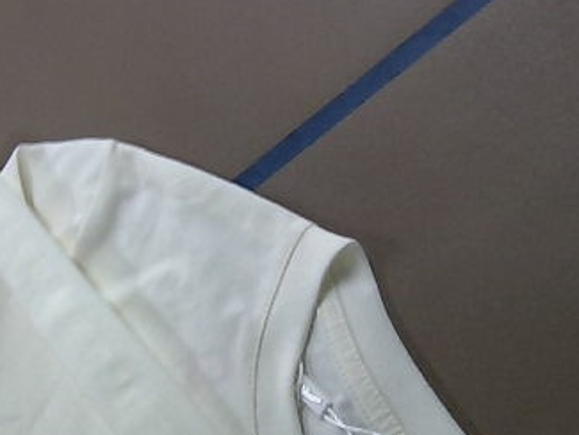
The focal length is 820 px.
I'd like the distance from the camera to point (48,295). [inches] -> 15.2 in
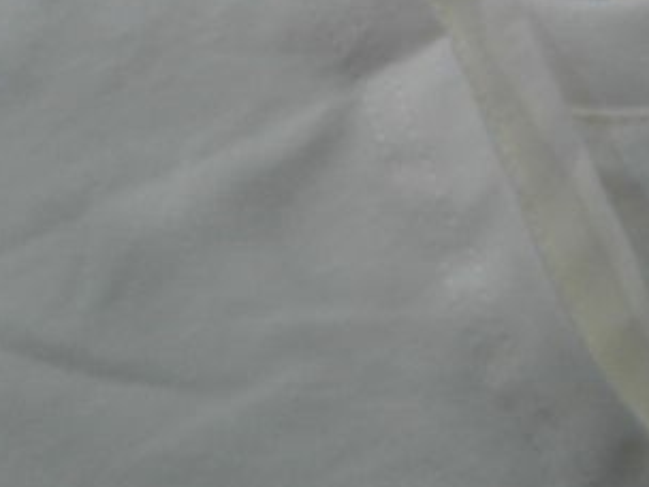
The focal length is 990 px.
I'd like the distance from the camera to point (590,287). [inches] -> 6.6 in
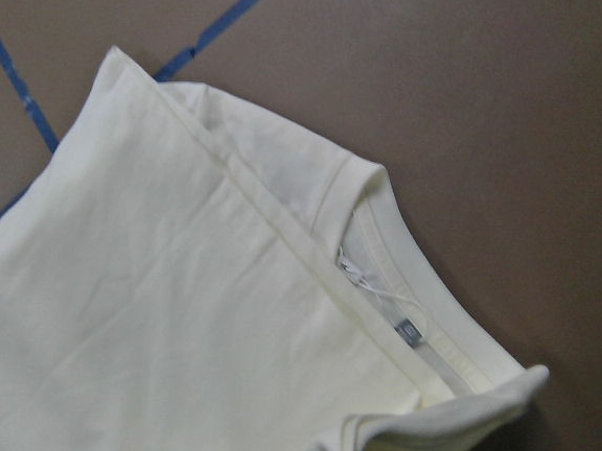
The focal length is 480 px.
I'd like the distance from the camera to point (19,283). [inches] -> 13.6 in
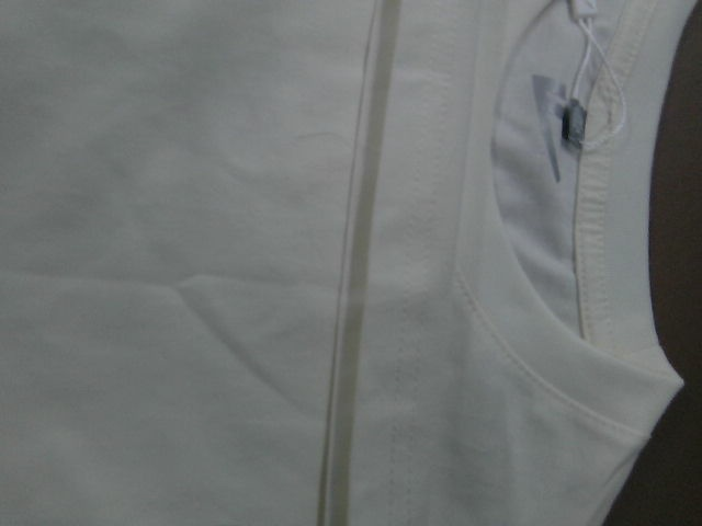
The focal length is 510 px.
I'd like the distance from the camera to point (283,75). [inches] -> 6.9 in
